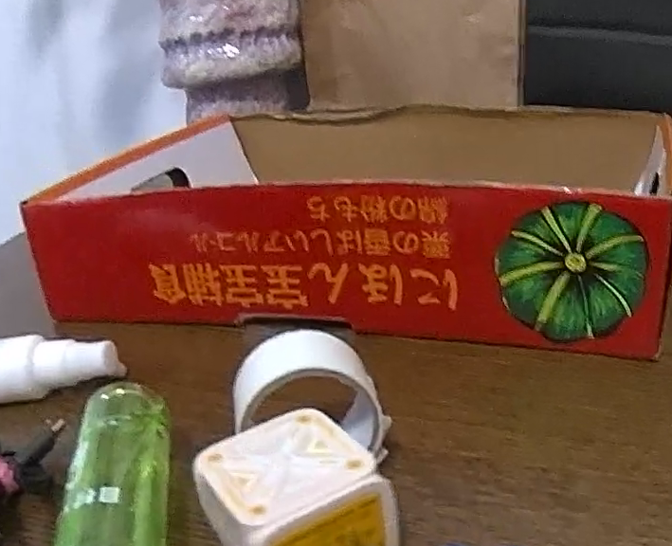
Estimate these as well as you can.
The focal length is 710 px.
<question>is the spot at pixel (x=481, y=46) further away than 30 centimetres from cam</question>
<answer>yes</answer>
